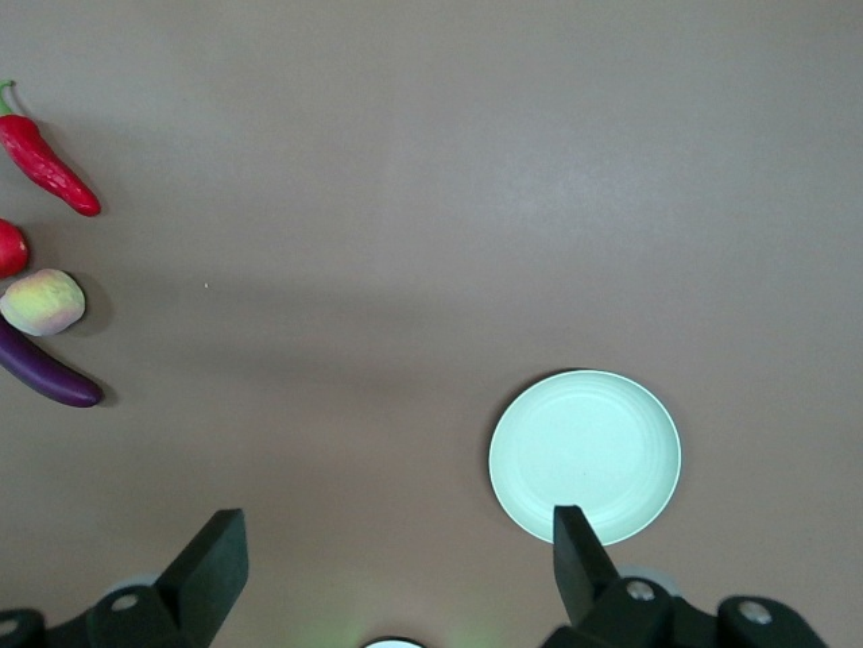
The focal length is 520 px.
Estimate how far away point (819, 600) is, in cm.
64.0
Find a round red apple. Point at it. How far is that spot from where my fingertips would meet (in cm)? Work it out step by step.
Where the fingertips would meet: pixel (400, 516), depth ~ 16.4 cm
Round red apple: pixel (14, 246), depth ~ 59.7 cm
Forward = object depth - fingertip depth = 59.7 - 16.4 = 43.3 cm
Right of the fingertips ~ -47.5 cm
Down from the fingertips ~ -15.2 cm
Distance = sqrt(forward**2 + right**2 + down**2) = sqrt(43.3**2 + (-47.5)**2 + (-15.2)**2) = 66.0 cm
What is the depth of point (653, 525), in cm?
63.9
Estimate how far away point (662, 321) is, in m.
0.596
